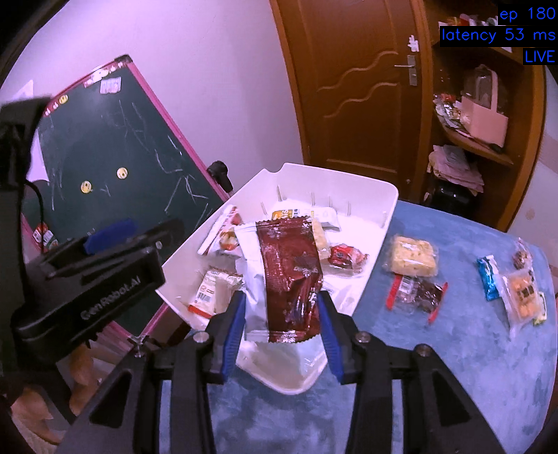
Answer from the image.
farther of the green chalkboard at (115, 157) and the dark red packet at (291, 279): The green chalkboard
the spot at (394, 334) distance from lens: 22.4cm
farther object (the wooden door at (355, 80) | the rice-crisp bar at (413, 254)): The wooden door
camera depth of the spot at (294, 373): 21.8cm
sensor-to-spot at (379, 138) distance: 116.0cm
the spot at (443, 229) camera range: 31.5cm
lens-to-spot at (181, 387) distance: 4.8cm
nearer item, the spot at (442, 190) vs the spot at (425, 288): The spot at (425, 288)
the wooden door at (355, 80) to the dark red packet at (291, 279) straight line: 135.6cm
